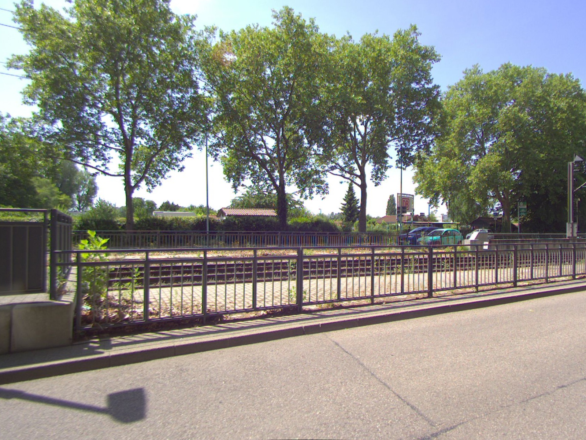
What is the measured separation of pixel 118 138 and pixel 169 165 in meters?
6.60

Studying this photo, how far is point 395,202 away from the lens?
45058 millimetres

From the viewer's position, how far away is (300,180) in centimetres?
4029

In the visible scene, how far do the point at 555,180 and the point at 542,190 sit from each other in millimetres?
2815

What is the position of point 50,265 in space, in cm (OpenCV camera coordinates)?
(-259, 47, 400)

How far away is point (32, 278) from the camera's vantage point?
3.94 meters

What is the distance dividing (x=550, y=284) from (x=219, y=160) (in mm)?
32184

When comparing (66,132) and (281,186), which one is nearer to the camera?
(66,132)

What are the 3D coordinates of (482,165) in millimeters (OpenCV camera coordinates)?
(22204, -6157, 41287)

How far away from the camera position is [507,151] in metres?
47.1

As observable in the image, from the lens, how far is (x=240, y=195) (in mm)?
49553

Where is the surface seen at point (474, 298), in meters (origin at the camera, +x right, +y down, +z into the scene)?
(3.36, 1.39, 6.50)

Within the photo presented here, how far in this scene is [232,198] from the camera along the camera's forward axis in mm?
50212

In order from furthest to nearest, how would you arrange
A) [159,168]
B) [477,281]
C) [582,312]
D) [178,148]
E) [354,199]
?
[354,199], [178,148], [159,168], [477,281], [582,312]

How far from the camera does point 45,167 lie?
2395 centimetres

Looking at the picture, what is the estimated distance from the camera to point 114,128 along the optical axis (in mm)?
23485

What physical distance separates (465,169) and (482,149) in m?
6.48

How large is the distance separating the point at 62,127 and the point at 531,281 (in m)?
26.6

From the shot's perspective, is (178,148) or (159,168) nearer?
(159,168)

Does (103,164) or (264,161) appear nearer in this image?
(103,164)

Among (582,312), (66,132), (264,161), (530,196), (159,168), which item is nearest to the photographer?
(582,312)

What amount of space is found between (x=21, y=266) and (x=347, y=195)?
7036 centimetres

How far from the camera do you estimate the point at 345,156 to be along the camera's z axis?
39.8 meters
